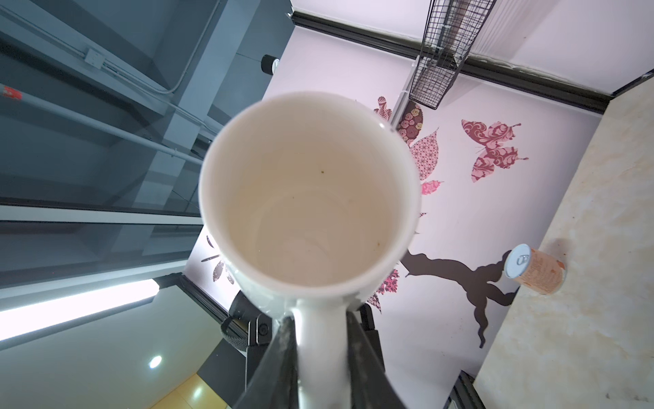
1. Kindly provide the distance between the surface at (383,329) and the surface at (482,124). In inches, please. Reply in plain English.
Roughly 24.8 inches.
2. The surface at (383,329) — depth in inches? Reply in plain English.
Its depth is about 26.6 inches.
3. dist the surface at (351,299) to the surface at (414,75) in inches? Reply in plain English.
~29.7 inches
